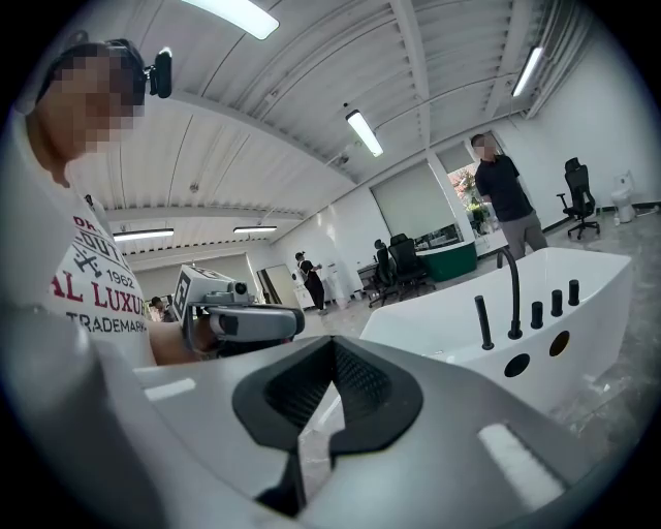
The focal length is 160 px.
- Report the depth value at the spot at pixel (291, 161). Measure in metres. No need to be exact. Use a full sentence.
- Relative to the camera, the spot at pixel (291, 161) sits at a depth of 2.3 m.
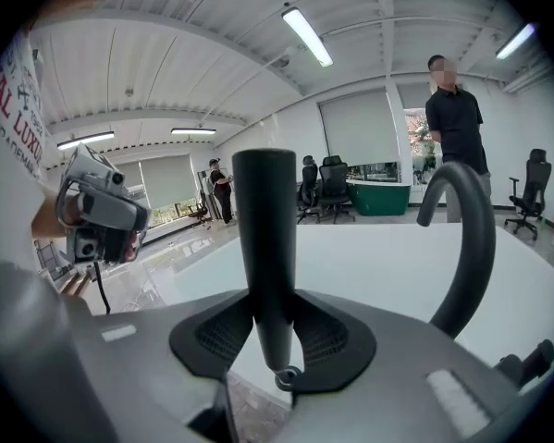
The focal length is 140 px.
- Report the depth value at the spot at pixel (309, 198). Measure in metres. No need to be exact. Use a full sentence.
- Relative to the camera, the spot at pixel (309, 198) sits at a depth of 2.4 m.
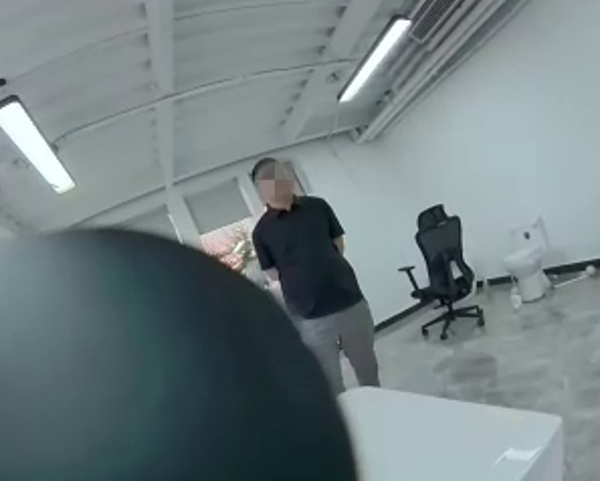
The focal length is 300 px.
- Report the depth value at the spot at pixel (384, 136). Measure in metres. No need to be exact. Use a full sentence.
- Relative to the camera, the spot at pixel (384, 136) sits at a depth of 4.7 m.
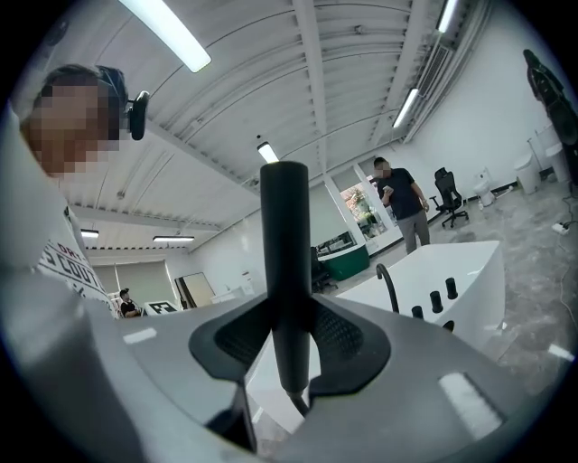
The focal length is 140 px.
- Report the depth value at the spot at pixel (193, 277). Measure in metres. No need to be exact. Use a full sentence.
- Relative to the camera, the spot at pixel (193, 277) sits at a depth of 4.0 m.
